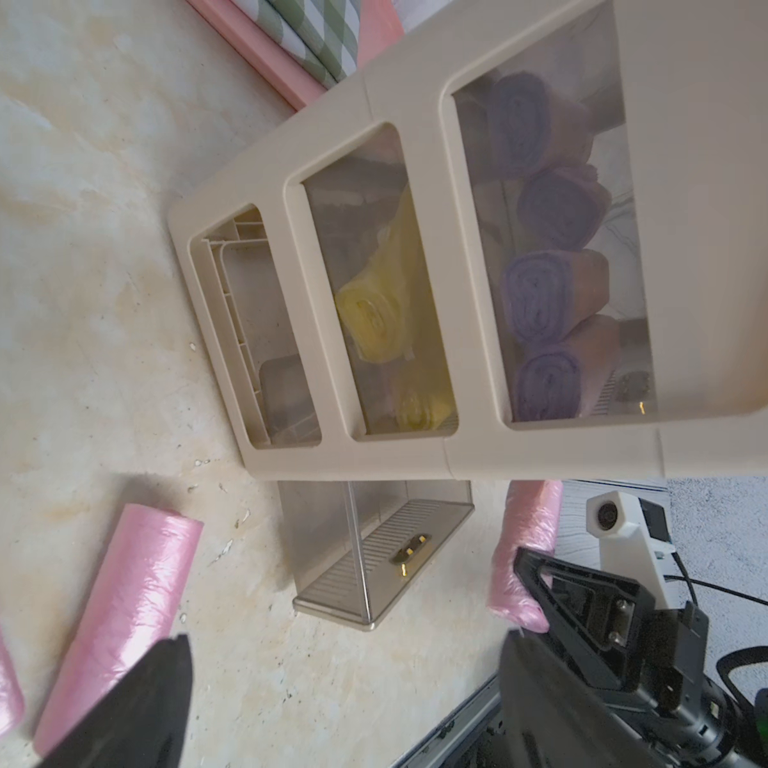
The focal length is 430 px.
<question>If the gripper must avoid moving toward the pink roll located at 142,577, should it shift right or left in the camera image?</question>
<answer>Right.</answer>
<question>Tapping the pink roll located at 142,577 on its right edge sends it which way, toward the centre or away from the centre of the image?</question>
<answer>Away from the centre.</answer>
